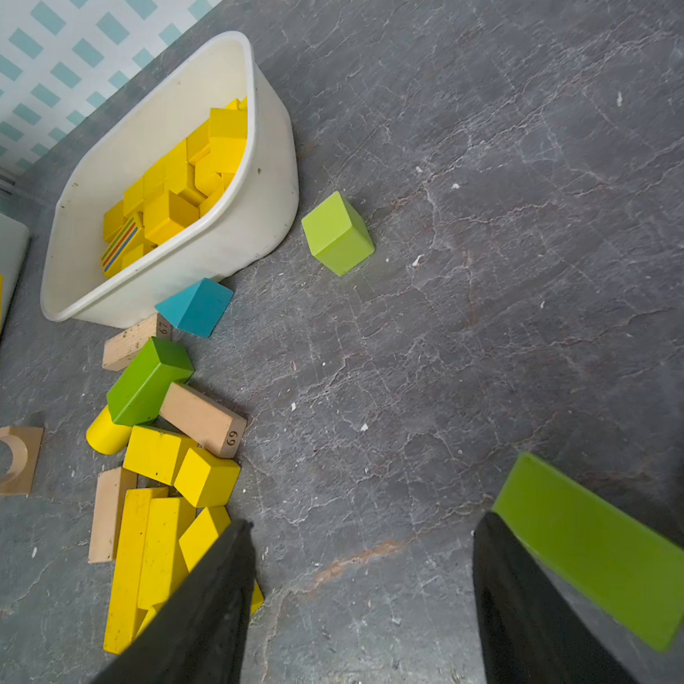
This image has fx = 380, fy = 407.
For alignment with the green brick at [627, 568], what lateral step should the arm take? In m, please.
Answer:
right: 0.086m
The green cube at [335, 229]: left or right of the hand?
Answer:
left
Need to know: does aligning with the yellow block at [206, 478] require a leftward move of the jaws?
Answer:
yes
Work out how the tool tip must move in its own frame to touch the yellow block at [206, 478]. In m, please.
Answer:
left: 0.094m; down: 0.090m; forward: 0.107m
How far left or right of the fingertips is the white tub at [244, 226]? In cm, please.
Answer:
left: 7.8cm
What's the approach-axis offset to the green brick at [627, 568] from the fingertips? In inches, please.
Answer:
0.7in
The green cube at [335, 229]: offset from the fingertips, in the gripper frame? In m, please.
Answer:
left: 0.016m; up: 0.037m; forward: 0.164m
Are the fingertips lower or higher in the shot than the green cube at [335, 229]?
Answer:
lower
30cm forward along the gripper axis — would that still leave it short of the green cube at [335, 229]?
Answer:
no
